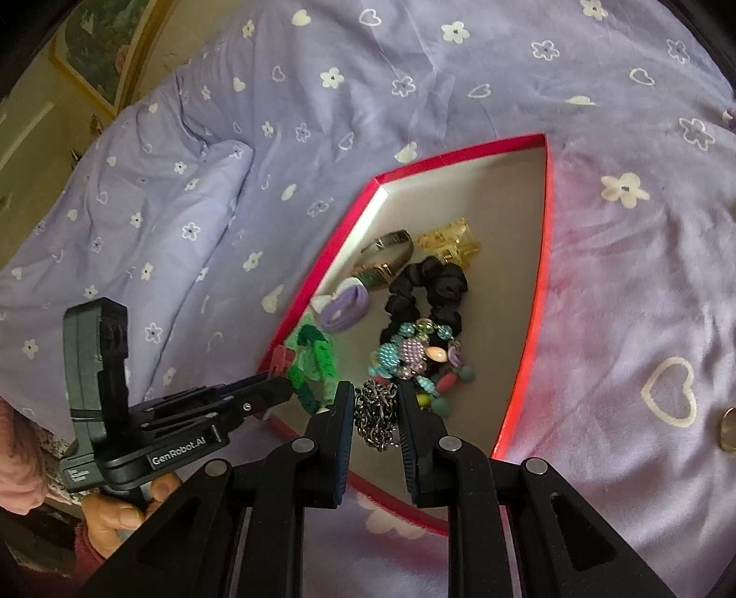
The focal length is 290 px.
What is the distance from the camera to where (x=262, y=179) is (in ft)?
2.015

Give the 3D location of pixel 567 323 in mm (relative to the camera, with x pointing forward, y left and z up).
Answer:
(131, -109, -12)

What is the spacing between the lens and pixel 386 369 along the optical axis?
0.531 ft

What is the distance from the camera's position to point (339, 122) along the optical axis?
461 millimetres

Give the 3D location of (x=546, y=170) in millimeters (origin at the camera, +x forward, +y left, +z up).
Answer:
(159, -124, 92)

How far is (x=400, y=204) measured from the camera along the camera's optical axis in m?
0.305

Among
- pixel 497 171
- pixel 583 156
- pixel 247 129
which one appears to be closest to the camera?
pixel 583 156

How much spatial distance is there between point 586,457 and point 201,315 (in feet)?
1.825

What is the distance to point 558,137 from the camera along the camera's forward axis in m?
0.200

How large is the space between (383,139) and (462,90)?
0.147m

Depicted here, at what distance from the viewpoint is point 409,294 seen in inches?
7.91

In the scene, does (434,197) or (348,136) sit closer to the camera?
(434,197)

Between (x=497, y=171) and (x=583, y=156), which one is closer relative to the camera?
(x=583, y=156)

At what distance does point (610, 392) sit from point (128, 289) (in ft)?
2.804

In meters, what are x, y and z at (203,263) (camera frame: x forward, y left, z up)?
(0.599, 0.387, 0.088)

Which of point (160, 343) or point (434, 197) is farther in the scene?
point (160, 343)

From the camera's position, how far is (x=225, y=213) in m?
0.634

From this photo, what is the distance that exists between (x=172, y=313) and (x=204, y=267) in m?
0.135

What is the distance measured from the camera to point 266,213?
1.711 feet

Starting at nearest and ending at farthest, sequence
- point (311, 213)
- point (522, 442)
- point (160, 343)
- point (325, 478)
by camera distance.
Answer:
1. point (325, 478)
2. point (522, 442)
3. point (311, 213)
4. point (160, 343)

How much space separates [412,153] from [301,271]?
0.715 ft

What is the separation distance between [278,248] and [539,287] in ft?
1.202

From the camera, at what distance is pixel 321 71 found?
0.415m
